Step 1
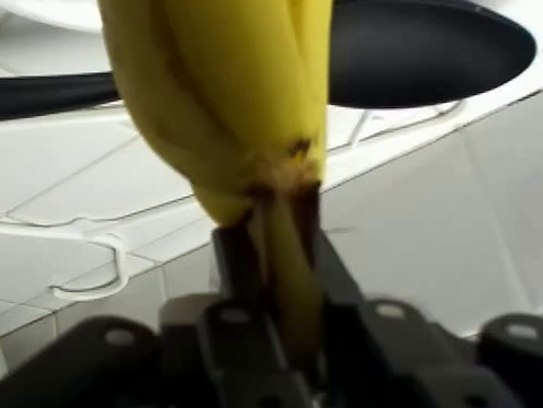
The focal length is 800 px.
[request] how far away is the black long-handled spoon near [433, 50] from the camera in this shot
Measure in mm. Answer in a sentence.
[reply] The distance between the lens and the black long-handled spoon near [433, 50] is 361 mm.
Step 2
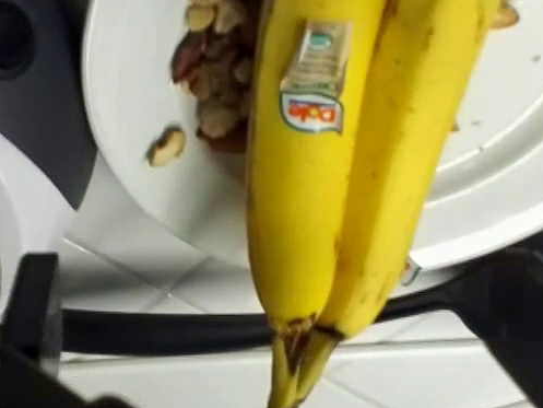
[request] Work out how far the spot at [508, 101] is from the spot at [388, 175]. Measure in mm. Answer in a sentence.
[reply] The estimated distance from the spot at [388, 175] to the spot at [508, 101] is 99 mm.
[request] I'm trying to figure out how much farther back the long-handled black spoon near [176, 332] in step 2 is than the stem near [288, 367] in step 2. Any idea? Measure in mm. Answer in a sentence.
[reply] The camera's distance to the long-handled black spoon near [176, 332] in step 2 is greater than its distance to the stem near [288, 367] in step 2 by 87 mm.
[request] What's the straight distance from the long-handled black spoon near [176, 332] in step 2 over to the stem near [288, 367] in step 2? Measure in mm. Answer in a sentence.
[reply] The estimated distance from the stem near [288, 367] in step 2 to the long-handled black spoon near [176, 332] in step 2 is 99 mm.
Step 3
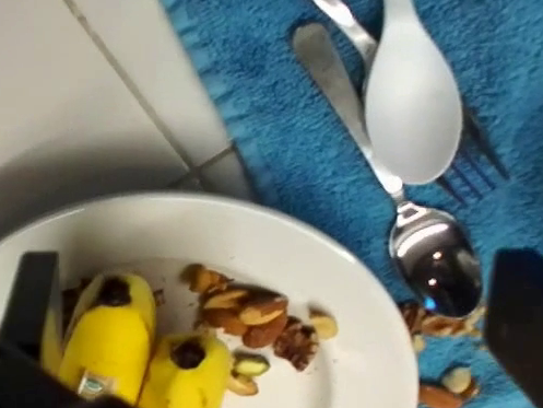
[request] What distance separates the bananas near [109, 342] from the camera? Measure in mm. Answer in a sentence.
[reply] The bananas near [109, 342] lies at roughly 274 mm from the camera.
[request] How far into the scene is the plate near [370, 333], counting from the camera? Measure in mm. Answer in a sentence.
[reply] The distance from the camera to the plate near [370, 333] is 337 mm.
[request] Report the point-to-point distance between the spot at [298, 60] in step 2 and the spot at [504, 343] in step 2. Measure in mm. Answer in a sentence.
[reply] The direct distance between the spot at [298, 60] in step 2 and the spot at [504, 343] in step 2 works out to 93 mm.
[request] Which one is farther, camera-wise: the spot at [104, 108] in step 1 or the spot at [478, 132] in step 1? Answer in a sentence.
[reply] Between the spot at [104, 108] in step 1 and the spot at [478, 132] in step 1, the one lying at greater depth is the spot at [478, 132] in step 1.
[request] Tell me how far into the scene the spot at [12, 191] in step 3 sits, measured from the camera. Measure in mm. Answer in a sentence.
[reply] The z-distance from the camera to the spot at [12, 191] in step 3 is 306 mm.
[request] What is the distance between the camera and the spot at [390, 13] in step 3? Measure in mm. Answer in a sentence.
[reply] Measured from the camera, the spot at [390, 13] in step 3 is 282 mm away.
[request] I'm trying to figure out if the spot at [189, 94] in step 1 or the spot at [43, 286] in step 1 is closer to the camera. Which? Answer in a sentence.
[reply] Of the spot at [189, 94] in step 1 and the spot at [43, 286] in step 1, the shallower in depth is the spot at [189, 94] in step 1.
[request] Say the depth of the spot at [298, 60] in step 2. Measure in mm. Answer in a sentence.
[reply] The photo places the spot at [298, 60] in step 2 at a depth of 220 mm.
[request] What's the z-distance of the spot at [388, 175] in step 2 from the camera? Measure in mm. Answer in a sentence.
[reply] From where the picture was taken, the spot at [388, 175] in step 2 is about 240 mm away.
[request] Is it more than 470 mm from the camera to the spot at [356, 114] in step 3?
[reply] nope
